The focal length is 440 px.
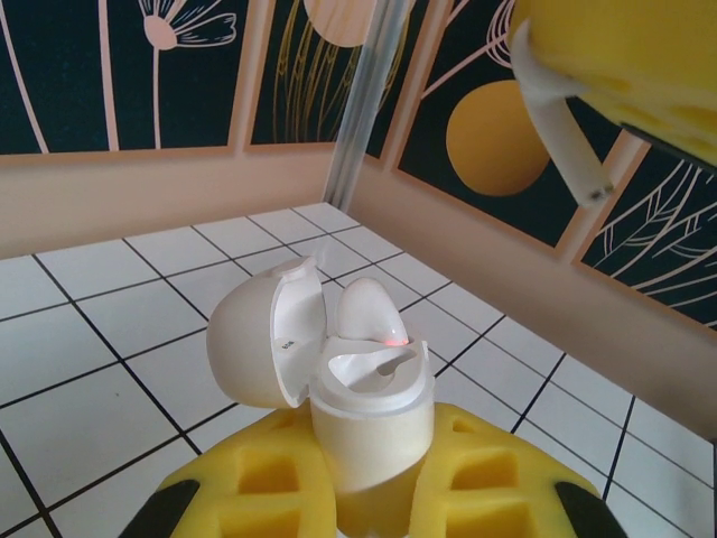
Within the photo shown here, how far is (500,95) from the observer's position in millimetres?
681

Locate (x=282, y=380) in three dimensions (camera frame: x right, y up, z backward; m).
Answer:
(-0.012, -0.018, -0.073)

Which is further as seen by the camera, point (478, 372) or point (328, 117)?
point (328, 117)

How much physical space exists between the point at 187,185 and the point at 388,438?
625 mm

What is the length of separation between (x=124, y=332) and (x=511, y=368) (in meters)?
0.456

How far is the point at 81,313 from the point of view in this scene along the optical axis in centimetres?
44.2

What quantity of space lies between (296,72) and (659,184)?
537 mm

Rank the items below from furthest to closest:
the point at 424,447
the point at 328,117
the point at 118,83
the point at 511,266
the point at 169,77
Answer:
1. the point at 328,117
2. the point at 511,266
3. the point at 169,77
4. the point at 118,83
5. the point at 424,447

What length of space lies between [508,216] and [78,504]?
653 mm

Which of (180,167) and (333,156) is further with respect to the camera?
(333,156)

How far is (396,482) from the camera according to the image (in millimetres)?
68

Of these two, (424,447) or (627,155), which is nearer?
(424,447)

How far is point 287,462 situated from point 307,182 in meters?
0.788

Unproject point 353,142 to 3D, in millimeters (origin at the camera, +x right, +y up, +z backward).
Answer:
(-5, 243, -837)

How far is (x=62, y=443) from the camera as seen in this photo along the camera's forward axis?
1.070ft

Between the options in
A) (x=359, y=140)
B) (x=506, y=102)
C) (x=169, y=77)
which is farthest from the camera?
(x=359, y=140)

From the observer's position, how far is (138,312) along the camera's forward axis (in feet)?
1.523

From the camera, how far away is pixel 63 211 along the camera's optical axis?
50.7 cm

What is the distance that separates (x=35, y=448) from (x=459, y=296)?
555mm

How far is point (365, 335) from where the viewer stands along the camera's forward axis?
0.084 m

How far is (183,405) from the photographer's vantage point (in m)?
0.384

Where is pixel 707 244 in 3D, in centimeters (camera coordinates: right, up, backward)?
(45.7, 3.5, -57.1)

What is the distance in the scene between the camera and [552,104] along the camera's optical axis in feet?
0.237
